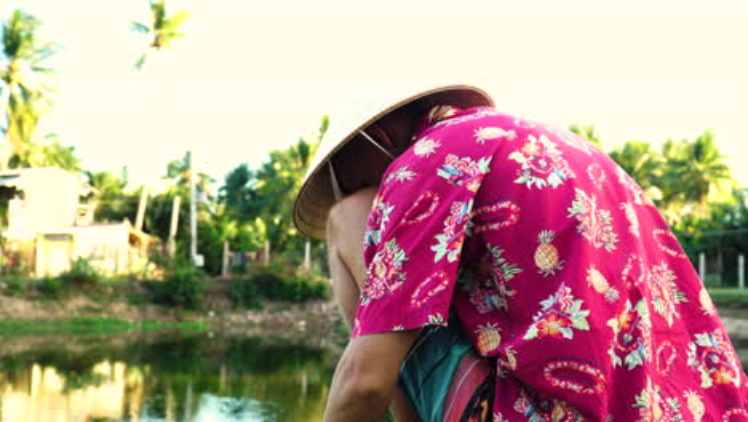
What is the maximum extent of the shirt sleeve seen at (x=419, y=232)? Roughly is fine. Tell me briefly.
The physical length of the shirt sleeve seen at (x=419, y=232) comes to roughly 0.3 metres.
